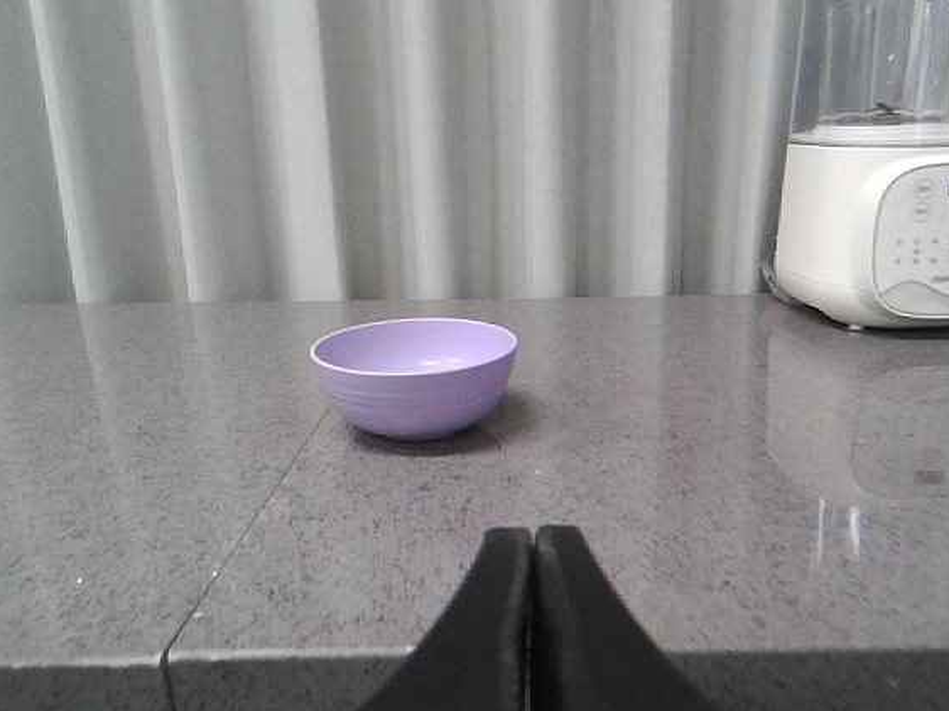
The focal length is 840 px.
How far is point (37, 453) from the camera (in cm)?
54.0
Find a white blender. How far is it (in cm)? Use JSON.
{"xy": [912, 211], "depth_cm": 71.1}
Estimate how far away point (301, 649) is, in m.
0.340
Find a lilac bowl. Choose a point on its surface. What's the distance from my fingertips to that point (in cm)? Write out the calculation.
Where the fingertips would meet: pixel (533, 587), depth ≈ 12.0 cm
Lilac bowl: pixel (409, 379), depth ≈ 49.0 cm
Forward = object depth - fingertip depth = 49.0 - 12.0 = 37.0 cm
Right of the fingertips ≈ -7.2 cm
Down from the fingertips ≈ -3.0 cm
Total distance = √(forward² + right² + down²) = √(37.0² + (-7.2)² + (-3.0)²) = 37.8 cm
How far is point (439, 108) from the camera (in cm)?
90.0
